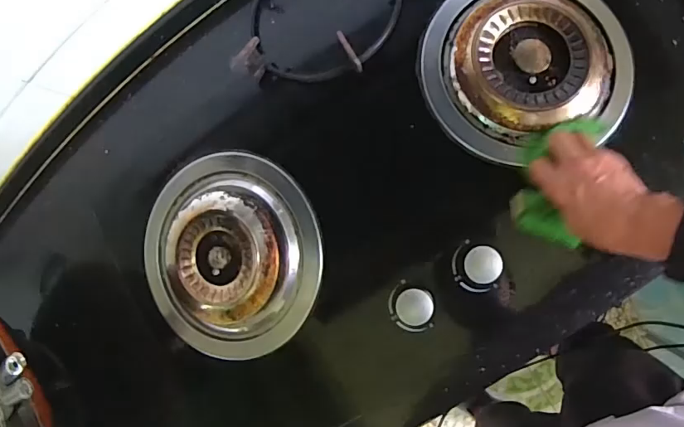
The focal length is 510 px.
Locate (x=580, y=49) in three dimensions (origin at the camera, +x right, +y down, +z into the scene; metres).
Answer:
(0.237, -0.176, 0.467)

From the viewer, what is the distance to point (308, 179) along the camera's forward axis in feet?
4.42

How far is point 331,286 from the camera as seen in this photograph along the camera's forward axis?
59.61 inches

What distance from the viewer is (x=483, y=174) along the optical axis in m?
1.08

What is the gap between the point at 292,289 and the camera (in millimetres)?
553

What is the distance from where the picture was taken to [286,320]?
554 millimetres

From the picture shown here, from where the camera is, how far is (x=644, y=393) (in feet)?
1.55

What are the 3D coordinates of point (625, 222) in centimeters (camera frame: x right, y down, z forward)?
(23.6, 0.5, 37.8)

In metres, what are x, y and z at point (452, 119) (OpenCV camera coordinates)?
(0.114, -0.099, 0.521)

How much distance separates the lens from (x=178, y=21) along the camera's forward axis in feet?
1.93

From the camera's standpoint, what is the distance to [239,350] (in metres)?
0.56

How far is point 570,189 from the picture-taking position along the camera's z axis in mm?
407
